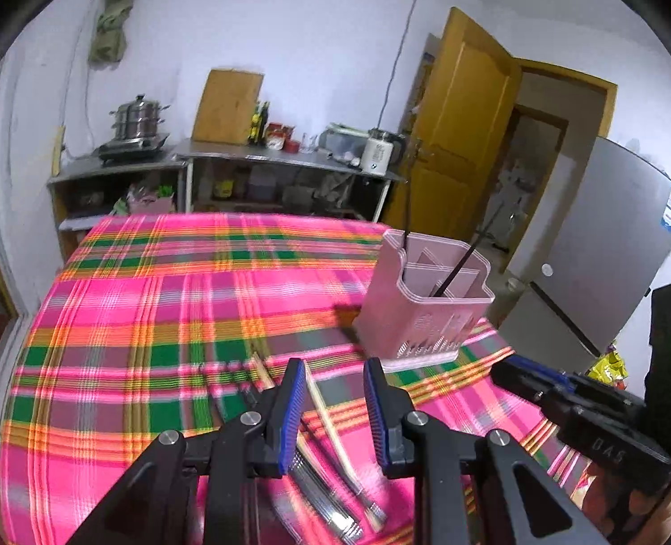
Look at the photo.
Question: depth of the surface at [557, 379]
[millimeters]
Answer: about 121 mm

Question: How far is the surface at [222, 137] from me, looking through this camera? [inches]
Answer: about 51.7 in

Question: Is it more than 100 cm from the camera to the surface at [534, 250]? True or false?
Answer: true

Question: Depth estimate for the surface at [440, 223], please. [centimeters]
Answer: about 190.0 cm

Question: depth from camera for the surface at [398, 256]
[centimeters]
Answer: about 28.6 cm

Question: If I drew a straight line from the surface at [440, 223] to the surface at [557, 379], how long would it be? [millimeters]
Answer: about 1935 mm

